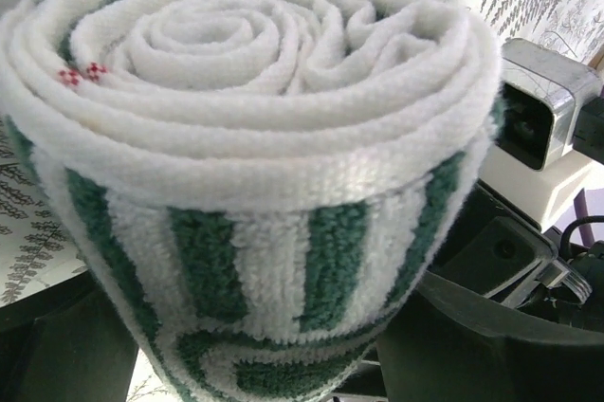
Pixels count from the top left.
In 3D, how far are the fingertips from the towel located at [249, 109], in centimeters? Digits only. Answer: 10.2
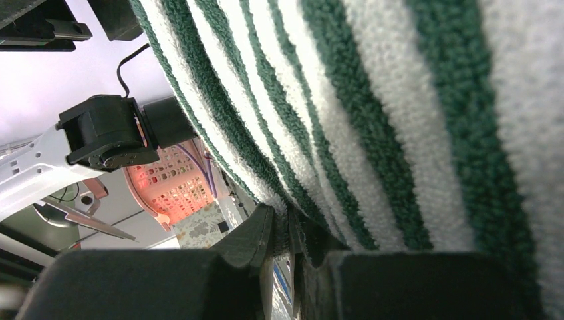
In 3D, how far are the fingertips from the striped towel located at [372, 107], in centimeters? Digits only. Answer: 9.9
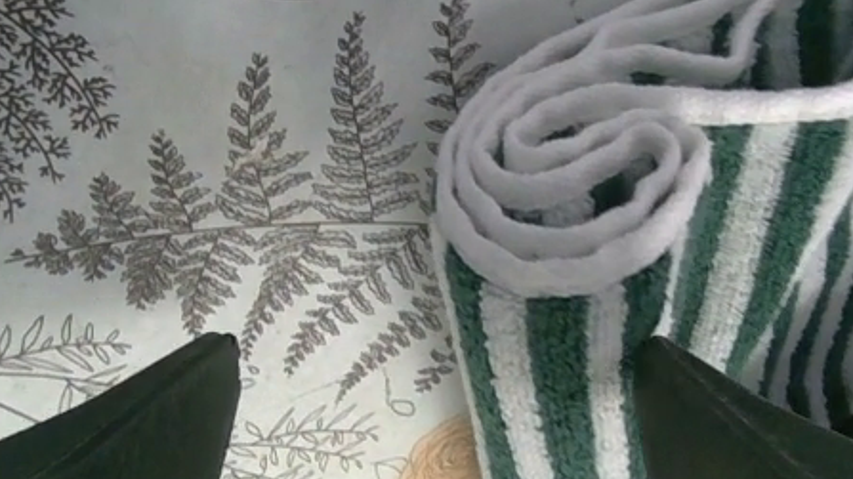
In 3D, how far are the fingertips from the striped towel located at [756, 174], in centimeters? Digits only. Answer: 6.7
